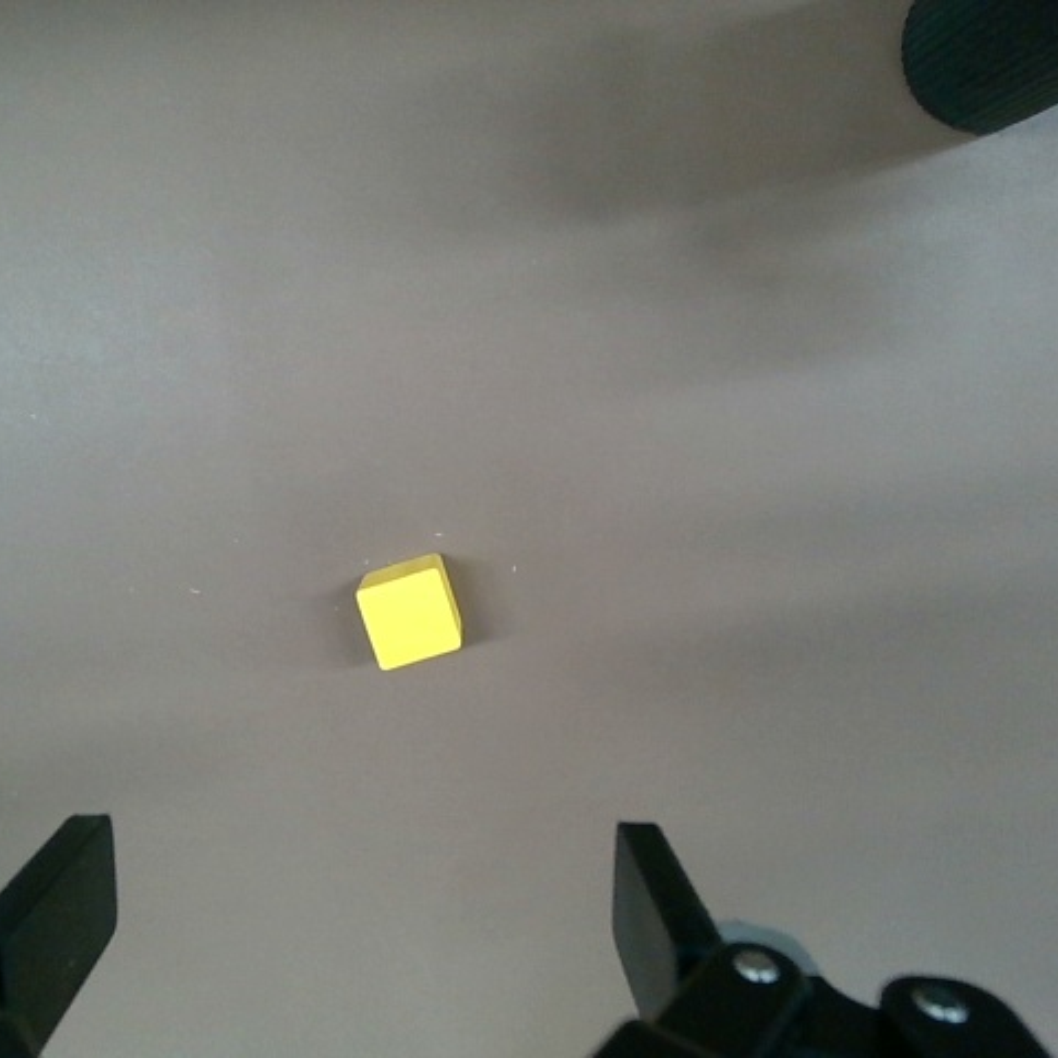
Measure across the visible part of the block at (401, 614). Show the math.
Real size: about 5.3 cm
Endpoints: (365, 625), (456, 598)
Apparent size = sqrt((456 - 365)^2 + (625 - 598)^2) = 95 px
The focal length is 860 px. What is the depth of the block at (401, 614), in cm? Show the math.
Depth = focal length * real size / apparent size = 860 * 5.3 / 95 = 48.0 cm
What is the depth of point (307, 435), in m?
0.517
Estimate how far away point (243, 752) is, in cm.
55.2
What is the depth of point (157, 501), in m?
0.526
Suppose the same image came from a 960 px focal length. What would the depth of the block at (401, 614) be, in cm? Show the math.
Depth = focal length * real size / apparent size = 960 * 5.3 / 95 = 53.6 cm
